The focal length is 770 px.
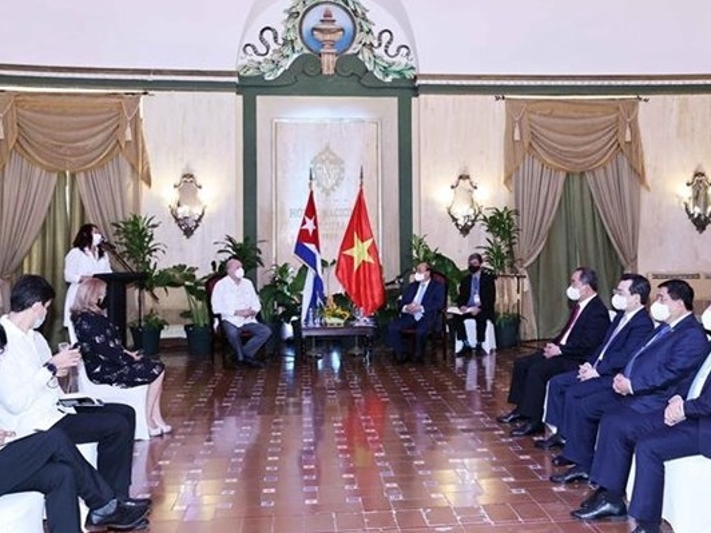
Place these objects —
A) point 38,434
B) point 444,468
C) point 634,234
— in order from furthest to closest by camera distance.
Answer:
point 634,234, point 444,468, point 38,434

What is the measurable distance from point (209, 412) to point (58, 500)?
3490 millimetres

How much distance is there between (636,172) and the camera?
1157 centimetres

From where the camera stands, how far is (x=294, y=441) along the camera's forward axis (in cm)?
589

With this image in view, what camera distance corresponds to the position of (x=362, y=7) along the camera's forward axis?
11.5 meters

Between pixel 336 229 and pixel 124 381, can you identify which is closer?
pixel 124 381

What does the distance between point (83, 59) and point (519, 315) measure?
705 centimetres

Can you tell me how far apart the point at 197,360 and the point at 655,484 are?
7.04m

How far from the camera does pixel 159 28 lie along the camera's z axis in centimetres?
1075

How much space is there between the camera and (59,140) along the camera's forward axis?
33.9 feet

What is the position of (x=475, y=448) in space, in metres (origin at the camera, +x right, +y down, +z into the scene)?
(0.87, 1.32, 5.64)

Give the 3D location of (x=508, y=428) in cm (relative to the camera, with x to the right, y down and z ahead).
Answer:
(123, 130, 622)

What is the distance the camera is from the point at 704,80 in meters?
11.7

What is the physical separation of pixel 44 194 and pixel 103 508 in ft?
24.0

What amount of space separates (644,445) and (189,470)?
2.87 m

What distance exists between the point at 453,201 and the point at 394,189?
0.88 metres

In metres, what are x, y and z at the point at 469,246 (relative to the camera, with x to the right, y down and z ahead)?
(1.67, -0.29, 11.38)

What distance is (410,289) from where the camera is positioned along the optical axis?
9987 millimetres

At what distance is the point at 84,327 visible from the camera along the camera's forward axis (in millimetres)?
5342

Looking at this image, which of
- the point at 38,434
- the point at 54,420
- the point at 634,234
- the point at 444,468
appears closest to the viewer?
the point at 38,434

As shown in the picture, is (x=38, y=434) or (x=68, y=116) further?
(x=68, y=116)

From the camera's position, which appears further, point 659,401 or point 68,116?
point 68,116

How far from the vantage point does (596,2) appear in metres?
11.4
